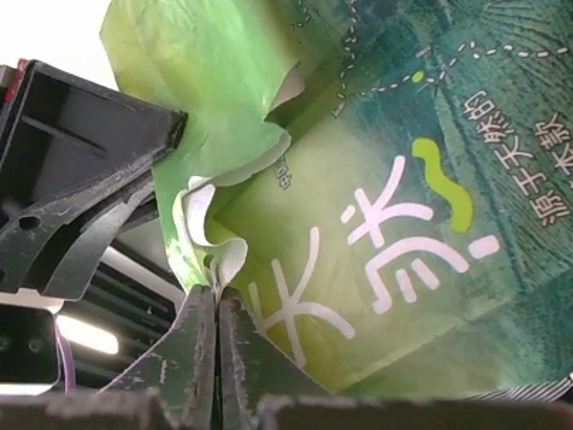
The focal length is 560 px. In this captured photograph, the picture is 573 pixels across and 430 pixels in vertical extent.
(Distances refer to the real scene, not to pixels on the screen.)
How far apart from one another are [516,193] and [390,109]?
0.040 meters

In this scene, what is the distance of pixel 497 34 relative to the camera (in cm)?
13.4

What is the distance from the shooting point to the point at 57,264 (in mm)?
246

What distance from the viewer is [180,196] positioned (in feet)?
0.528

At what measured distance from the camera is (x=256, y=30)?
0.160m

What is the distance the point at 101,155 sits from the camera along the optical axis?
0.201m

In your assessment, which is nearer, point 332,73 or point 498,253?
point 498,253

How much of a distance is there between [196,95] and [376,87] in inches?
2.56

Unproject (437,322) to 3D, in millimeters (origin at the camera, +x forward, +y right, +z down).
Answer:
(124, 32, 23)

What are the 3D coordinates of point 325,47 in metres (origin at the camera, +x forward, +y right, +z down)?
(0.179, 0.012, -0.053)

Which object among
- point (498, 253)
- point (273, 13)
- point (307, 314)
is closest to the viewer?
point (498, 253)

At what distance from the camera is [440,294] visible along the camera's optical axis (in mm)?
125

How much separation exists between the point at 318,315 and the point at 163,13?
122mm

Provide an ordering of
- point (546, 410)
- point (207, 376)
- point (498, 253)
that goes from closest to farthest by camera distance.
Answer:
point (546, 410)
point (207, 376)
point (498, 253)

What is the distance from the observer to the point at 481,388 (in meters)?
0.126

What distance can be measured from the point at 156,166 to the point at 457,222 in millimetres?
108

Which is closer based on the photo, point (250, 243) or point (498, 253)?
point (498, 253)

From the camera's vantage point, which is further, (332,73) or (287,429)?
(332,73)

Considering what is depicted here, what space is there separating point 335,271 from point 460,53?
6.1cm

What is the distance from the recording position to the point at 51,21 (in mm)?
690

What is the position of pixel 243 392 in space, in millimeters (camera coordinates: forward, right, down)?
(79, -6, 25)

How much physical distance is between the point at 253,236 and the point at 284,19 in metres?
0.064

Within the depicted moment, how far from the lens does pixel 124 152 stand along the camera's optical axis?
19.5 cm
